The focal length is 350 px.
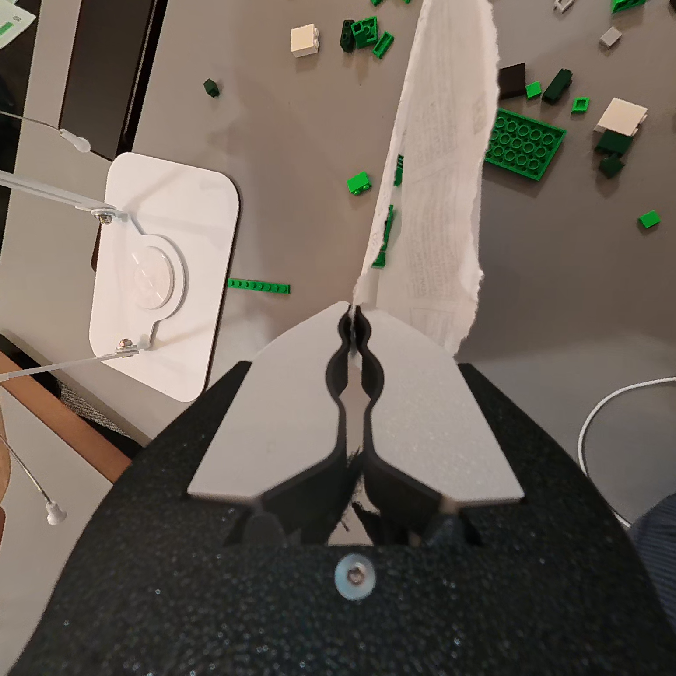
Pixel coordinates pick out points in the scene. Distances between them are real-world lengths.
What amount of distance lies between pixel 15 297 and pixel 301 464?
56.7cm

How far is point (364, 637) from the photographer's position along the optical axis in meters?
0.045

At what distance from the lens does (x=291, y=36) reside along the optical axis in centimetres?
28.1

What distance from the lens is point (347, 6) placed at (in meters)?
0.261

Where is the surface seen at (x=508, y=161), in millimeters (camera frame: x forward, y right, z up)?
(227, 114, 118)

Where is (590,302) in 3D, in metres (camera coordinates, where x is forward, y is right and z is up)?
(0.223, 0.166, 0.024)

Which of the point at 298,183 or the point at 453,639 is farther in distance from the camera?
the point at 298,183

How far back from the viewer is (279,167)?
300 mm

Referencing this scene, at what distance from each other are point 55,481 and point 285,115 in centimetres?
44.0

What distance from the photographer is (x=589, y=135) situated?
21.2 cm

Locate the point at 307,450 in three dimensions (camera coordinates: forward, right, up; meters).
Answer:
(0.073, -0.006, -0.023)

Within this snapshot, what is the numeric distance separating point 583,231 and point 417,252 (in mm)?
159

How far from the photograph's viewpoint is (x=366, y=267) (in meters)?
0.144

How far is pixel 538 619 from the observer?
0.149ft

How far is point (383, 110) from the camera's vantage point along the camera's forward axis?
26.0 cm

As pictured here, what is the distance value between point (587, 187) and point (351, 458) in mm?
261

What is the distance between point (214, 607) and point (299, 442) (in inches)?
1.23

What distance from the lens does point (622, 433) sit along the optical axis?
0.224m

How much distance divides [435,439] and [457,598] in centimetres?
3.0
